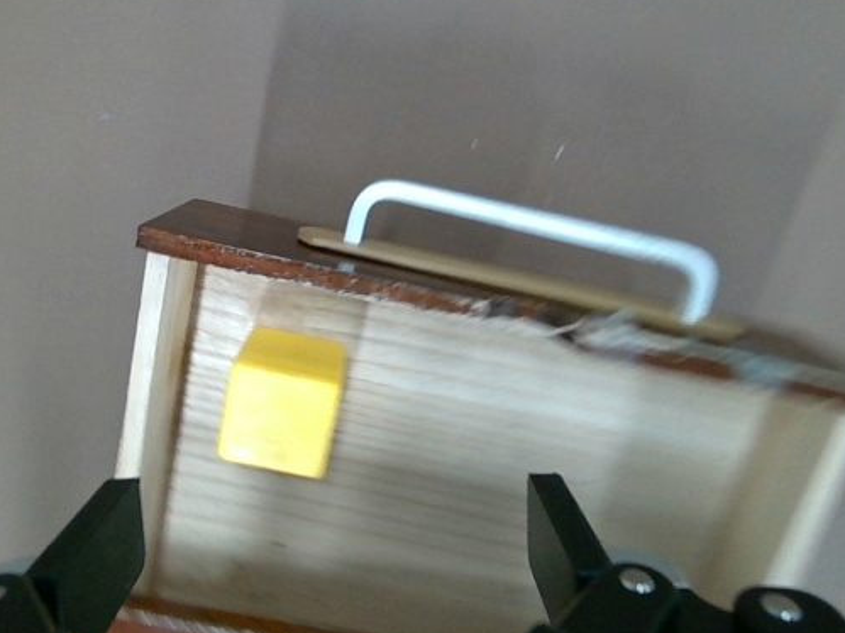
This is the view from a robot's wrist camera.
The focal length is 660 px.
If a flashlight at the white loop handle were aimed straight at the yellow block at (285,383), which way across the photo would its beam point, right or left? left
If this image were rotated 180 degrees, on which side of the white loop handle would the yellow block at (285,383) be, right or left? right
